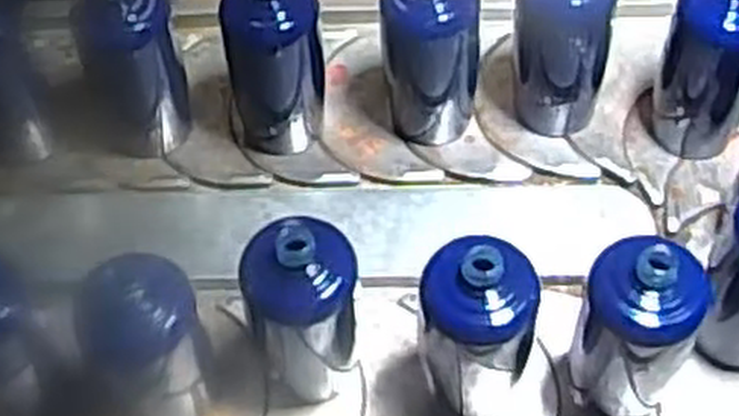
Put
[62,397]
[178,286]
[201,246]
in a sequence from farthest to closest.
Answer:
[201,246]
[62,397]
[178,286]

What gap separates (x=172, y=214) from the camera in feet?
3.081

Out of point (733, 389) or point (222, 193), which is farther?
point (222, 193)

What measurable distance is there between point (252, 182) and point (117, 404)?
0.867ft

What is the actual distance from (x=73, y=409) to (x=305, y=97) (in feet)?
1.054

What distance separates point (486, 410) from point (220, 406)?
0.683 feet

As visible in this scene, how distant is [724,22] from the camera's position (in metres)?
0.849

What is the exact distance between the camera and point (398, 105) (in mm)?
940

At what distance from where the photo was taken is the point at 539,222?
2.993 ft

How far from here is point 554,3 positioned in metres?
0.880

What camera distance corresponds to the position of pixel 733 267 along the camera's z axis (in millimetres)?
787

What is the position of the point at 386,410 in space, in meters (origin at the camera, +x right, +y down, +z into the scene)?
(0.013, 0.158, 0.830)

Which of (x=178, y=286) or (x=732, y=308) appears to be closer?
(x=178, y=286)

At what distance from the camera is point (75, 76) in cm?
93.7

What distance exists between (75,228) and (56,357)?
0.218 metres

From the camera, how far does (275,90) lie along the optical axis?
2.963 ft

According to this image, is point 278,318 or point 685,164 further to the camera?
point 685,164

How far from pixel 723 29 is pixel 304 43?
34.1 cm

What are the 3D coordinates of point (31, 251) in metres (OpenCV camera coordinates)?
(-0.290, 0.037, 0.912)

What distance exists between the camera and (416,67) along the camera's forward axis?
894 millimetres

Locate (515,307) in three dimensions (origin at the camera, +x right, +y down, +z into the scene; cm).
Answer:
(10.0, 6.8, 72.9)

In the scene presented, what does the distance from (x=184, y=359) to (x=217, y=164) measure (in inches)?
10.31

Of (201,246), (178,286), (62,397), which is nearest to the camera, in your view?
(178,286)
